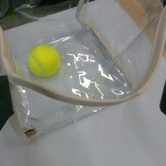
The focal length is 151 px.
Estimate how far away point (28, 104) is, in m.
0.314
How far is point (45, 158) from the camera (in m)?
0.274
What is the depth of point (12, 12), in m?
0.427
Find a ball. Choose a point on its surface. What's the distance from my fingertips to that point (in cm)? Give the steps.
Where the fingertips would meet: pixel (87, 91), depth ≈ 11.2 cm
Ball: pixel (44, 59), depth ≈ 29.7 cm
Ahead = object depth - fingertip depth = 29.7 - 11.2 = 18.5 cm
Right of the fingertips ≈ -7.0 cm
Down from the fingertips ≈ -5.2 cm
Total distance = sqrt(ahead^2 + right^2 + down^2) = sqrt(18.5^2 + (-7.0)^2 + (-5.2)^2) = 20.5 cm
